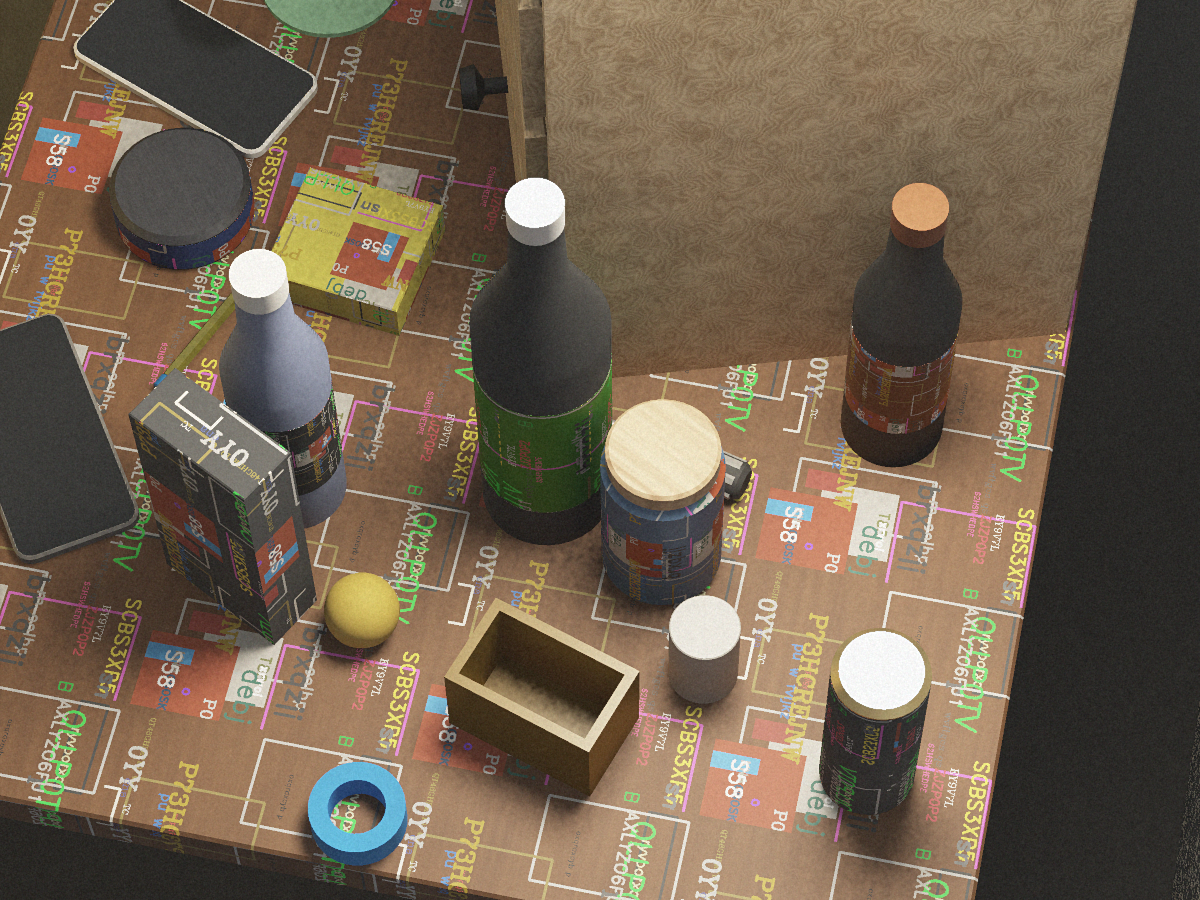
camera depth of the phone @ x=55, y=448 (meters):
2.00
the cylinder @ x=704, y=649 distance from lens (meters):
1.88
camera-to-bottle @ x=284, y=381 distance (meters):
1.85
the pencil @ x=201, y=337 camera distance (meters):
2.04
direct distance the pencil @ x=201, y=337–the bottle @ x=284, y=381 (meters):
0.20
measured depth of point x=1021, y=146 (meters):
1.86
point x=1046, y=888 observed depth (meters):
2.78
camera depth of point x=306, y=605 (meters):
1.95
